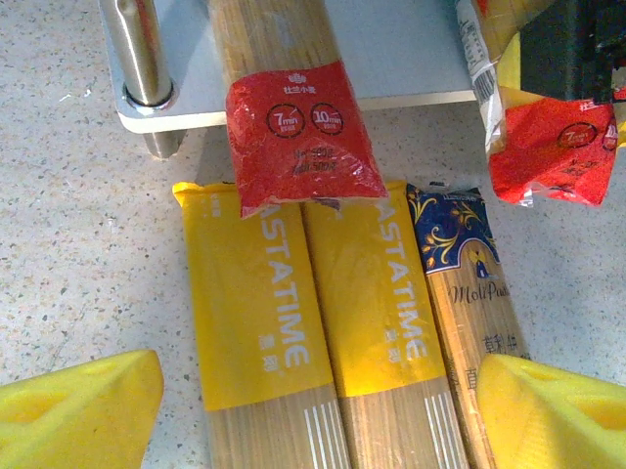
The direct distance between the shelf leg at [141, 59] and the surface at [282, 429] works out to 220 millimetres.
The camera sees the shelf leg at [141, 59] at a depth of 191 millimetres.
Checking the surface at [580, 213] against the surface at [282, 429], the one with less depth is the surface at [282, 429].
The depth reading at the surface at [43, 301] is 239 millimetres.
